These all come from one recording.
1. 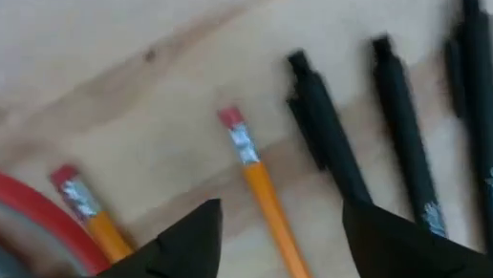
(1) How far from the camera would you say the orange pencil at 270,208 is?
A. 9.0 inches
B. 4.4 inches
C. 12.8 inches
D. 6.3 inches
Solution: B
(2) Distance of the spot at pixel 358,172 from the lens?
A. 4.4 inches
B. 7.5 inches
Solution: A
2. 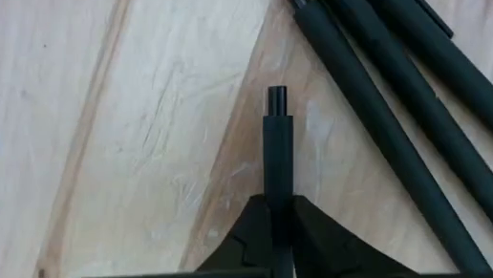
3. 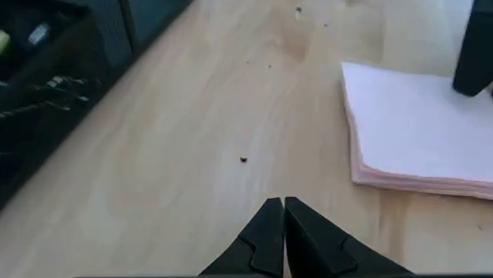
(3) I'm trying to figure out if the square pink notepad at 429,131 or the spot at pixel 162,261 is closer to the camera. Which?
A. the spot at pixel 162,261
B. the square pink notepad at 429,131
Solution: A
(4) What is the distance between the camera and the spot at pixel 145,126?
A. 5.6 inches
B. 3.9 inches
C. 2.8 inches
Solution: A
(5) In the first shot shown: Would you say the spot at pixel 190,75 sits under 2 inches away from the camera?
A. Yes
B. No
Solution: B
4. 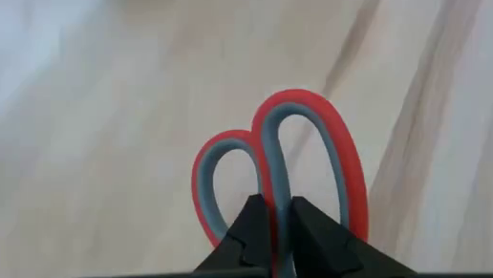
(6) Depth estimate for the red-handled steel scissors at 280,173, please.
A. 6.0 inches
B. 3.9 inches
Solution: B
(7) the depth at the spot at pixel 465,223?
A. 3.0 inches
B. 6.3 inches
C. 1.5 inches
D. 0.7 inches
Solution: B
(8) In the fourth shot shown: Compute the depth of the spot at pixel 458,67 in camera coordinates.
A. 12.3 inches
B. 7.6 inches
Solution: B
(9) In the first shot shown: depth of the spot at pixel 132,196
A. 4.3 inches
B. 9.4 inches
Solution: A
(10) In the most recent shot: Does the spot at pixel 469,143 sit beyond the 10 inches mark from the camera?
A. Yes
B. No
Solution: B
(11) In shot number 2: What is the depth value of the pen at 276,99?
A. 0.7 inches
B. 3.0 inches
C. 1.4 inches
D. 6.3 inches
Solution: B
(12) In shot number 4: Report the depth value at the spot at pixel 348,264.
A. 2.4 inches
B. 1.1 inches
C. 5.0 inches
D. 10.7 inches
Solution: A
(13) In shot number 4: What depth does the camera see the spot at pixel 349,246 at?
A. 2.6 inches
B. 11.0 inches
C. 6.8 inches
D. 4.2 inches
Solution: A
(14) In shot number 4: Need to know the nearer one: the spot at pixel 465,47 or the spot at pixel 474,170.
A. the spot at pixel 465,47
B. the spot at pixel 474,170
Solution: B
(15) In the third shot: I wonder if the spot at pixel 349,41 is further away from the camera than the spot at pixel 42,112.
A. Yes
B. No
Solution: A
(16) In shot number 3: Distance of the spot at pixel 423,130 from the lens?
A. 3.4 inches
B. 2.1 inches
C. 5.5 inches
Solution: C
